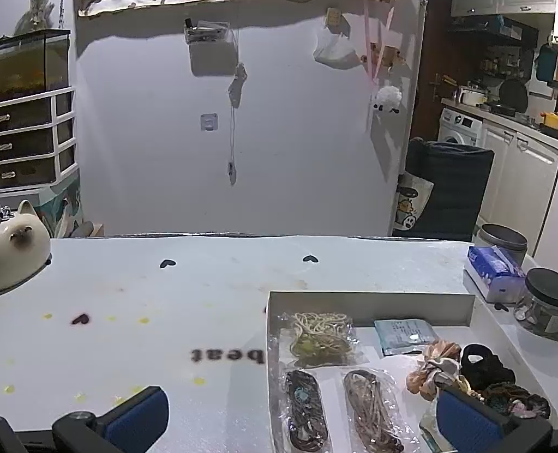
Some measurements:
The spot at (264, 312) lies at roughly 58 cm from the camera.
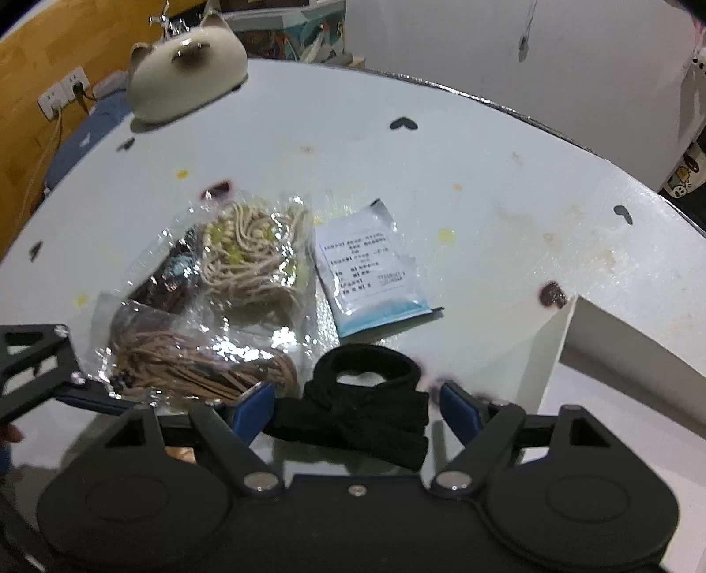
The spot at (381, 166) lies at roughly 27 cm from the camera.
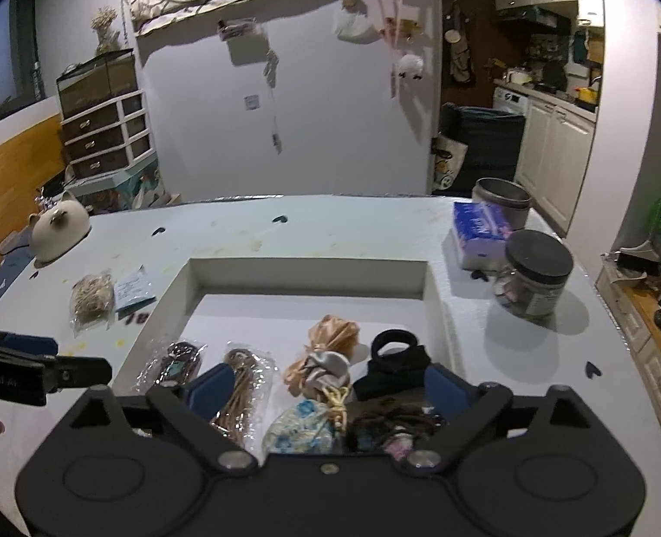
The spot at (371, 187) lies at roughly 125 cm from the camera.
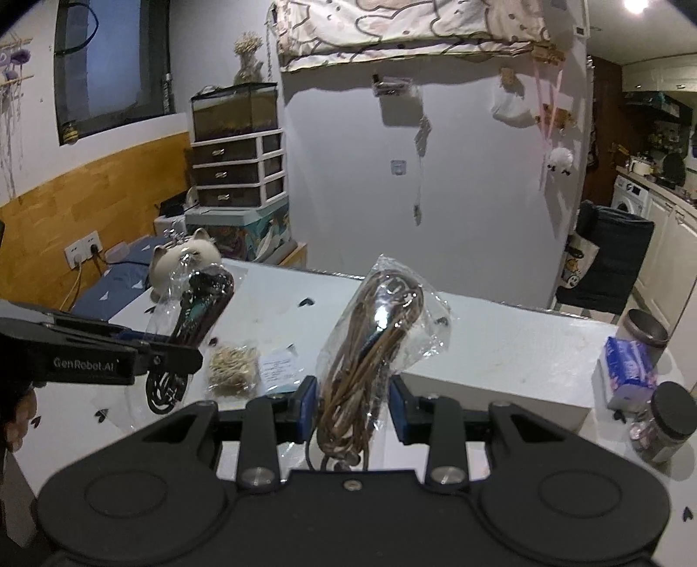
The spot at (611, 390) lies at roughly 36 cm from the camera.
